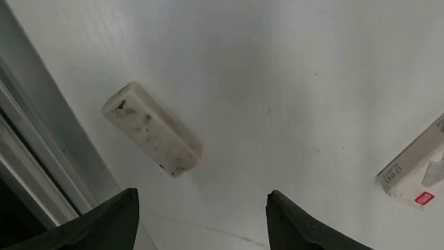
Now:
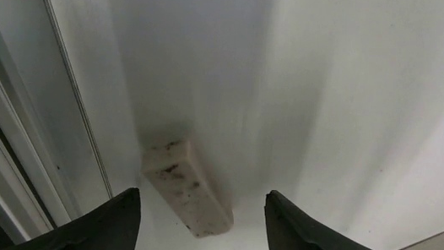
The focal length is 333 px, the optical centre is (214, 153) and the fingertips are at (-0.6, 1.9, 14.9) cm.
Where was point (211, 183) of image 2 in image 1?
[163, 114]
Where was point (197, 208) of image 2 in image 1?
[159, 142]
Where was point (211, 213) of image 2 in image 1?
[174, 146]
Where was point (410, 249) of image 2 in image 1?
[396, 160]
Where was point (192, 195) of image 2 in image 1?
[150, 129]
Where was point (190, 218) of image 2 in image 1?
[158, 155]
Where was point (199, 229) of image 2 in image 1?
[171, 166]
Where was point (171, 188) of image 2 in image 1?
[130, 125]
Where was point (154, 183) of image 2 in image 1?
[115, 122]
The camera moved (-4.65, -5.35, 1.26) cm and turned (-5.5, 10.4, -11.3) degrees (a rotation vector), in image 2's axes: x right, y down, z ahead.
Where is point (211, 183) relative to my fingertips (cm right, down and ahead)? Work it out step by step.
Match in image 1: (163, 114)
Lens distortion: small
With the camera's turn undone = (163, 114) rotated by (5.5, -10.4, 11.3) degrees = (110, 63)
Shift in y = 63 - 183 = -120 px
Pixels from centre = 63 - 153 = -90 px
Depth = (focal length · move down - pixels from centre · move ahead) / shift = (333 · (-5.35) - (-90) · 1.26) / (-120) = (-1781.55 - (-113.4)) / (-120) = -1668.15 / (-120) = 13.9 cm
Right of the camera = (x - centre x) · depth / focal length = (211 - 214) · 13.9 / 333 = -0.1 cm
Down from the camera = (y - centre y) · depth / focal length = (183 - 153) · 13.9 / 333 = 1.3 cm
Offset = (right, down, depth) - fingertips = (-0.1, 1.3, 13.9) - (-0.6, 1.9, 14.9) = (0.5, -0.6, -1.0) cm
Between the fingers? maybe
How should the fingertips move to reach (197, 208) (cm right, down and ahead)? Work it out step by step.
Match in image 1: (159, 142)
Lens distortion: small
With the camera's turn undone = (159, 142) rotated by (5.5, -10.4, 11.3) degrees = (100, 91)
Shift in y = 91 - 208 = -117 px
Pixels from centre = 91 - 153 = -62 px
Depth = (focal length · move down - pixels from centre · move ahead) / shift = (333 · (-5.35) - (-62) · 1.26) / (-117) = (-1781.55 - (-78.12)) / (-117) = -1703.43 / (-117) = 14.6 cm
Right of the camera = (x - centre x) · depth / focal length = (197 - 214) · 14.6 / 333 = -0.7 cm
Down from the camera = (y - centre y) · depth / focal length = (208 - 153) · 14.6 / 333 = 2.4 cm
Offset = (right, down, depth) - fingertips = (-0.7, 2.4, 14.6) - (-0.6, 1.9, 14.9) = (-0.1, 0.5, -0.3) cm
Between the fingers? yes
